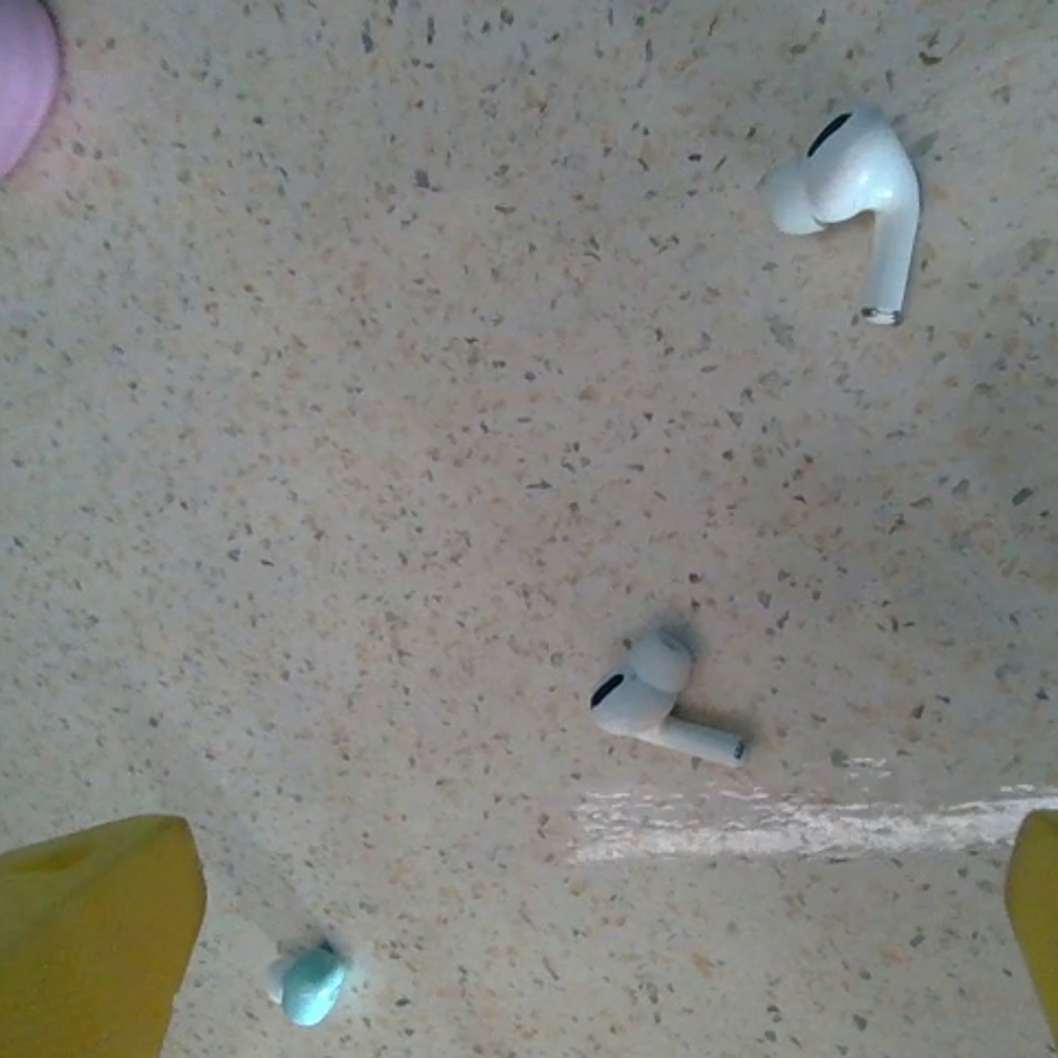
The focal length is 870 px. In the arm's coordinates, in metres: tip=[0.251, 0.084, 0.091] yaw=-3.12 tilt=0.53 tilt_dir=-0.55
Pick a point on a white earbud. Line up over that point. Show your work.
White earbud: pixel (666, 710)
Where the gripper would land: (789, 649)
Error right in the picture ≈ -0.022 m
Error up in the picture ≈ -0.014 m
Picture right, in the arm's axes = (cos(yaw), sin(yaw)) = (cos(-3.12), sin(-3.12)) = (-1.000, -0.022)
Picture up, in the arm's axes = (-sin(yaw), cos(yaw)) = (0.022, -1.000)
Move = error right * picture right + error up * picture up = -0.022 * (-1.000, -0.022) + (-0.014) * (0.022, -1.000) = (0.022, 0.014) m
Target = tip + move = (0.251, 0.084) + (0.022, 0.014) = (0.273, 0.098) m
Length of the move = sqrt(0.022^2 + 0.014^2) = 0.026 m
Already lined up (within 0.02 m)? 0.026 >= 0.02, so no
